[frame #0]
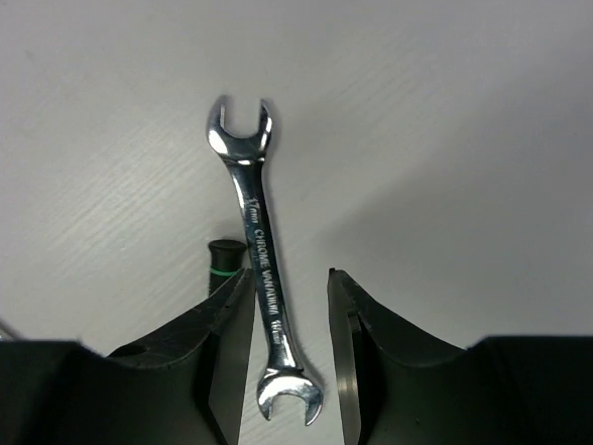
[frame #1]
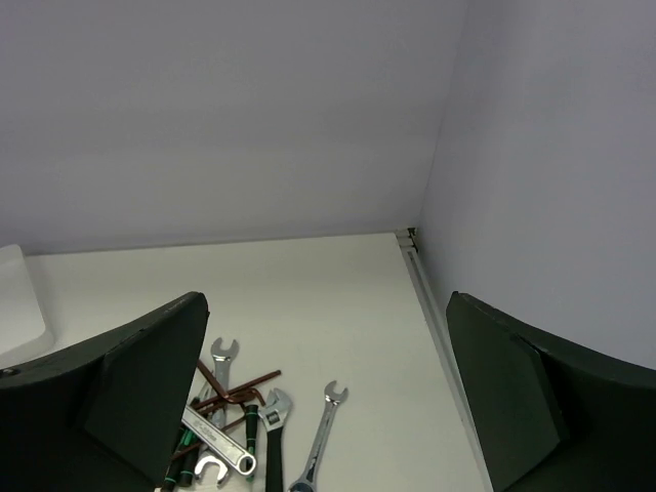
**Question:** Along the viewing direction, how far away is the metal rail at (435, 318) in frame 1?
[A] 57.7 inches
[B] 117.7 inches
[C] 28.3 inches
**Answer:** [C]

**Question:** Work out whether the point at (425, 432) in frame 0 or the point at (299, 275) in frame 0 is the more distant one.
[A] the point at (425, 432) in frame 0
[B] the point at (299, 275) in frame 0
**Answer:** [B]

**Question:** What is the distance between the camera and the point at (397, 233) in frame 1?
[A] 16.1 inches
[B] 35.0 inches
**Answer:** [B]

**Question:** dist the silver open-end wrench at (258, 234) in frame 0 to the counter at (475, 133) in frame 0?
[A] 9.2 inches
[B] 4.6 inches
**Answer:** [B]

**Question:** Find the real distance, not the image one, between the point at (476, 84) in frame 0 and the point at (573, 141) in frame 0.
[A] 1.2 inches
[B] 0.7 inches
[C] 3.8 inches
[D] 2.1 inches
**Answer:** [D]

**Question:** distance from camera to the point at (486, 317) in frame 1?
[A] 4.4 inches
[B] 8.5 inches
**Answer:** [A]

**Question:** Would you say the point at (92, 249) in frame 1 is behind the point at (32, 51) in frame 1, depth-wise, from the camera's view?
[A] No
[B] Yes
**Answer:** [B]

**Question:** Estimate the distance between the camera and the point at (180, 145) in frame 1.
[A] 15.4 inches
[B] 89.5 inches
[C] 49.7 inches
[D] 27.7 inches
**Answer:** [D]

